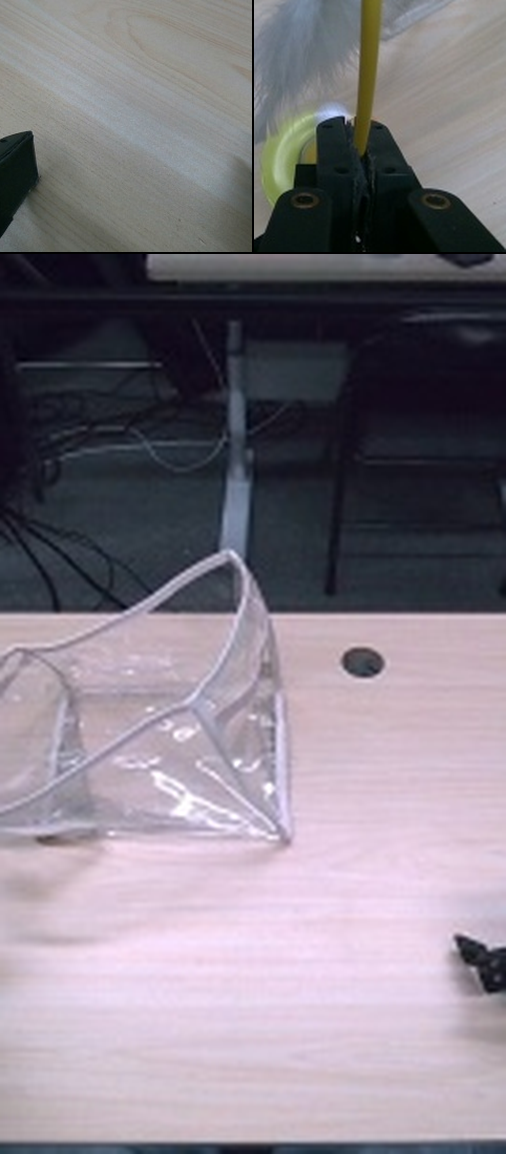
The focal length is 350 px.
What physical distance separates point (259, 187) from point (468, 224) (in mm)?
245

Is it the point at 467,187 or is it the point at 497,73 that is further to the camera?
the point at 497,73

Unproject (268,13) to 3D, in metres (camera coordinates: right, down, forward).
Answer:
(-0.103, -0.105, 0.308)

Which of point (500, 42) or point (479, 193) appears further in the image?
point (500, 42)

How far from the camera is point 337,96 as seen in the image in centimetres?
30.5

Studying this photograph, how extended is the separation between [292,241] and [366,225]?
3.3 cm

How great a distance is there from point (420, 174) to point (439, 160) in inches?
0.82

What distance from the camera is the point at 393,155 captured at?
98mm

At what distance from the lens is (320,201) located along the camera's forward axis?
7.3cm

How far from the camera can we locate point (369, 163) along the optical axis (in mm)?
96

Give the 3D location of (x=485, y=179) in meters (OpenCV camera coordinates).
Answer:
(0.088, 0.046, 0.314)

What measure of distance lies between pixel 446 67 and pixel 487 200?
120mm

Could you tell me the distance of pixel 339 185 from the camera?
86mm

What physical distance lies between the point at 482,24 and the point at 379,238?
294 millimetres

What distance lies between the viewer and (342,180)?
86mm

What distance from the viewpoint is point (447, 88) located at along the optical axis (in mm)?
323

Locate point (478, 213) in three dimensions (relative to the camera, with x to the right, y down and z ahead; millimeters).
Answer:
(80, 73, 308)

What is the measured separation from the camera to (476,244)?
65 millimetres

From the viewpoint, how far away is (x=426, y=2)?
1.092ft

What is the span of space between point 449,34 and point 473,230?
0.938ft
